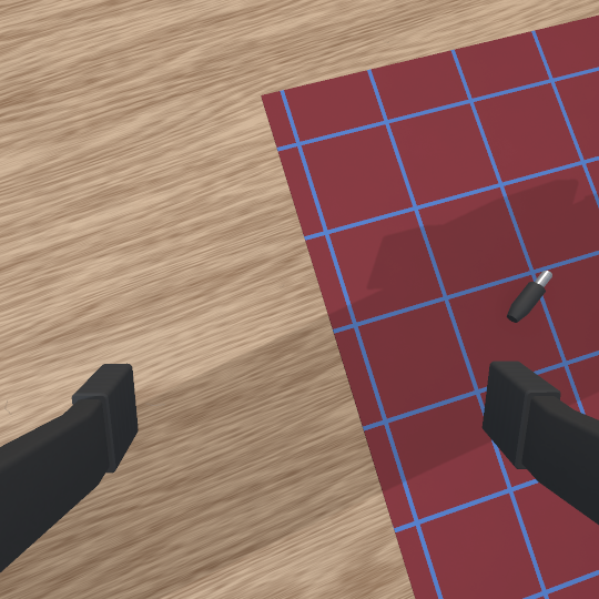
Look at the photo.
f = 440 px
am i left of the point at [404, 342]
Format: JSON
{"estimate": true}
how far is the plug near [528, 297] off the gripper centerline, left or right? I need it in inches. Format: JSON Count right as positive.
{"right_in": 4.9}
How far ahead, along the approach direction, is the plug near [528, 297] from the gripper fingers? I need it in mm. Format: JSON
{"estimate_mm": 102}
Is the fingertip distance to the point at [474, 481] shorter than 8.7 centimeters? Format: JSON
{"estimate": false}
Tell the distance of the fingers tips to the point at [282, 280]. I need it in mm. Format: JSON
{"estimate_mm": 109}
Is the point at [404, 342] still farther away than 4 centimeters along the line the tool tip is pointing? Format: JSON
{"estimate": true}
